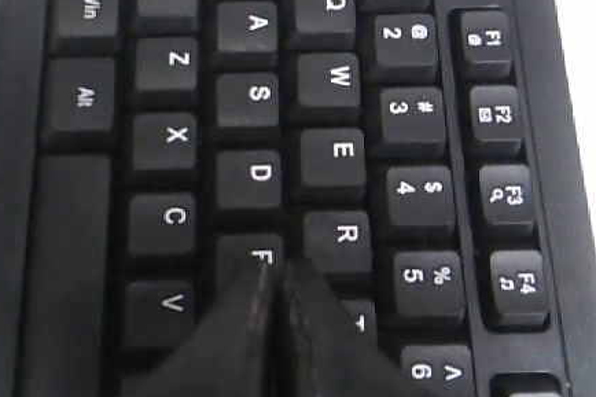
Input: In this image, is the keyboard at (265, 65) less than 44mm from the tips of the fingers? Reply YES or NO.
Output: NO
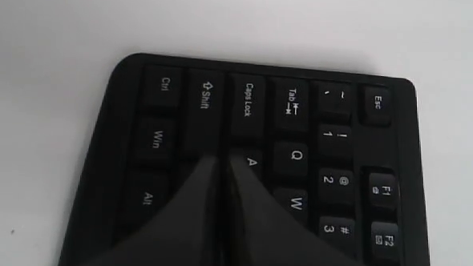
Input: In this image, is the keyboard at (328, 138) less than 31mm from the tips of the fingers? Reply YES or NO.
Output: NO
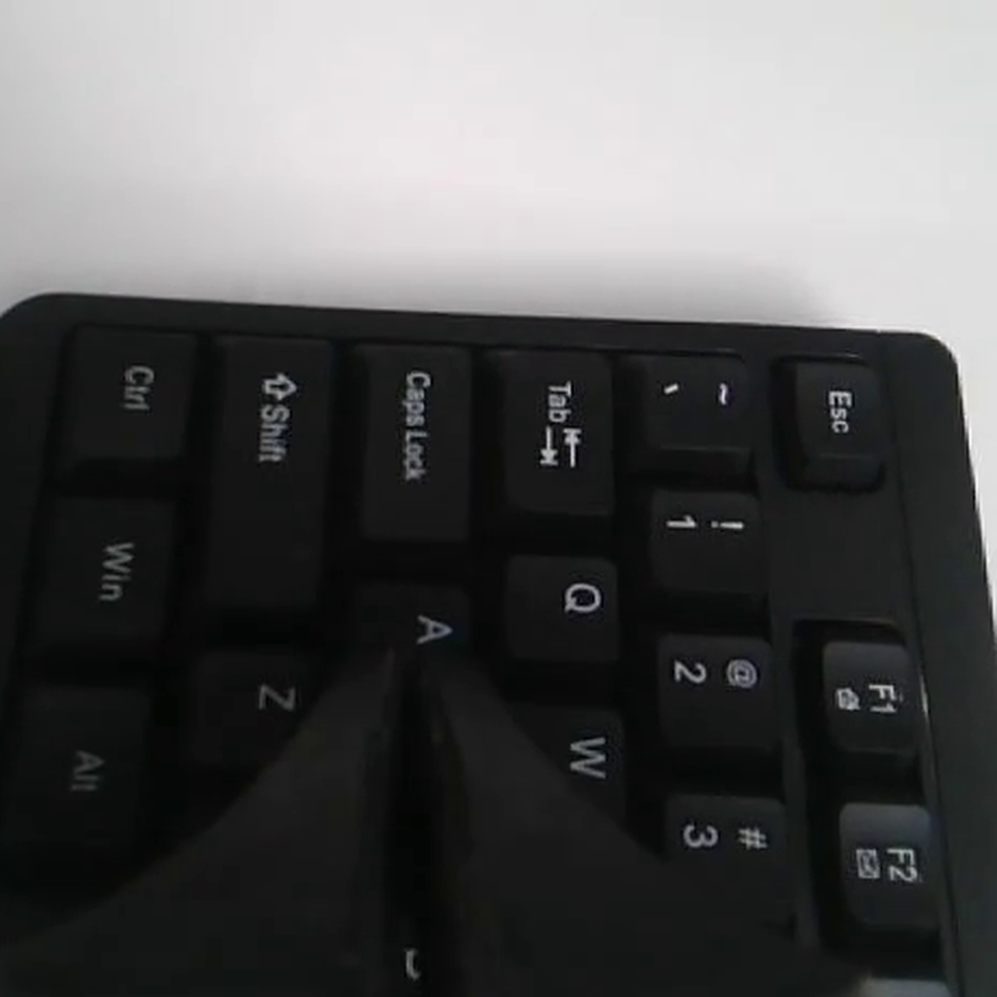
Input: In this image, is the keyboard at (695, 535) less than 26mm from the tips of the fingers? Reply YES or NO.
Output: NO
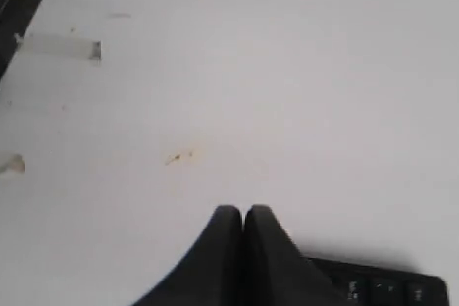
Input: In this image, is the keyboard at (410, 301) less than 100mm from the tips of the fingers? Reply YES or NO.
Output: NO
